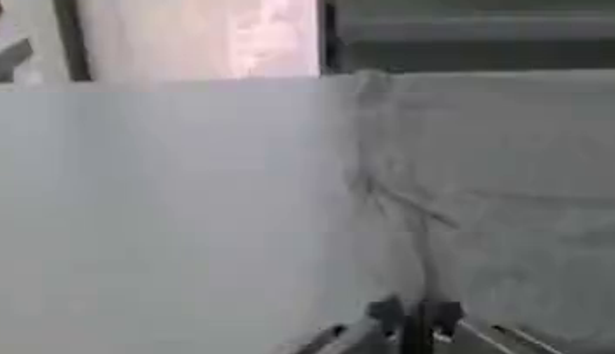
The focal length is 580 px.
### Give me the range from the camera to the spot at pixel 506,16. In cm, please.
105.0 cm.

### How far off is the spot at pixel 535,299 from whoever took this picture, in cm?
23.3 cm.

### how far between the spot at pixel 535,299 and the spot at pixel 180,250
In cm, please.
16.3 cm.

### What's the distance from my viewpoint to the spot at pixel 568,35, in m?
1.031 m.

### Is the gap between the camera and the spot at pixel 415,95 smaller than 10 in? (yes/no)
No.

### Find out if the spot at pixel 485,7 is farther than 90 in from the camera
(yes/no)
No.

